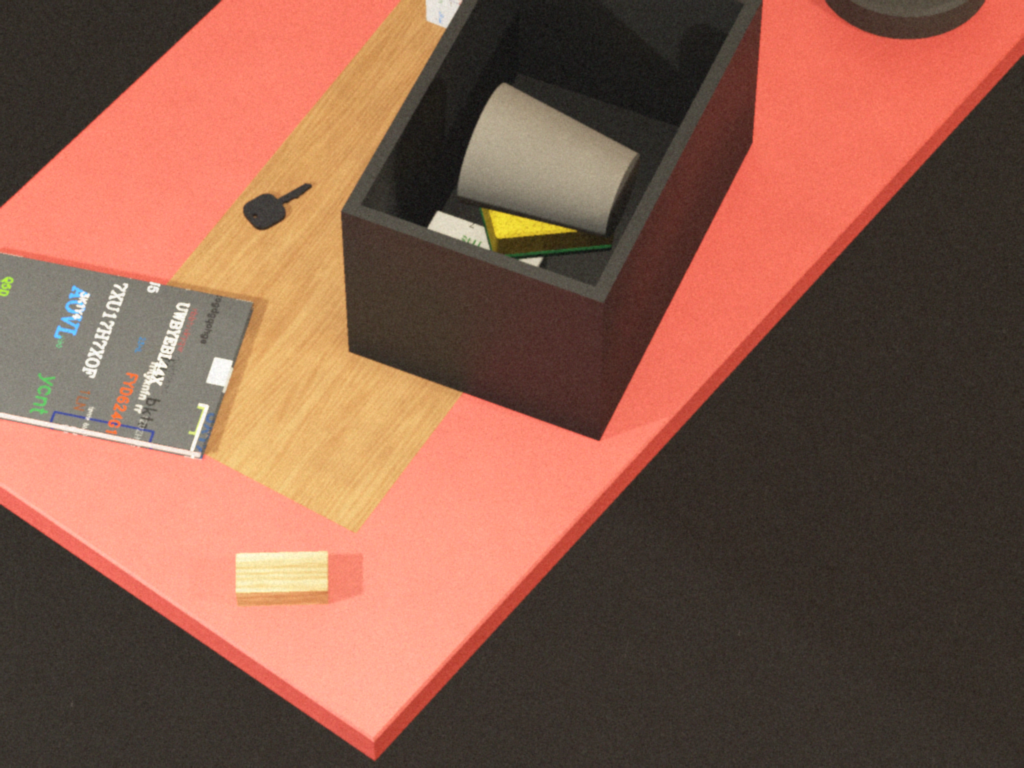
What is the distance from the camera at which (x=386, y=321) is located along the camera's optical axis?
3.053m

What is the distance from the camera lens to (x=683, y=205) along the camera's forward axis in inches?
120.44

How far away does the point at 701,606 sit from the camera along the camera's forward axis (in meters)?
3.765

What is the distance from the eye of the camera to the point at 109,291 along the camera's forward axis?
10.255ft

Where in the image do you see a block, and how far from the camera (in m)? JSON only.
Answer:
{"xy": [282, 579], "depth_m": 2.970}

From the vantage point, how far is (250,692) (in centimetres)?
371.4

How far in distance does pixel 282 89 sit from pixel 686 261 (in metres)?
0.353

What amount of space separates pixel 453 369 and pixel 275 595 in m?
0.223

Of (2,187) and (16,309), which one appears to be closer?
(16,309)

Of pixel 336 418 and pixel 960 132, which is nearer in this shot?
pixel 336 418

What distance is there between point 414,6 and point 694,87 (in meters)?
0.254

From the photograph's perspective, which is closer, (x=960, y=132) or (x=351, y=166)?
(x=351, y=166)

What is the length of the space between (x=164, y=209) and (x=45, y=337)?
15.0cm

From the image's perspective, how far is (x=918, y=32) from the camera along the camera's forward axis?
326.5 cm

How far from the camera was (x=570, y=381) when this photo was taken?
301.4cm

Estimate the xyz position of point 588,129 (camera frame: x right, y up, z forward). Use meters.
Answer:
(0.054, 0.181, 3.000)

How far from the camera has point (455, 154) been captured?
3.160 m

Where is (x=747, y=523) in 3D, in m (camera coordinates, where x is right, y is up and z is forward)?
(0.213, -0.126, 3.815)
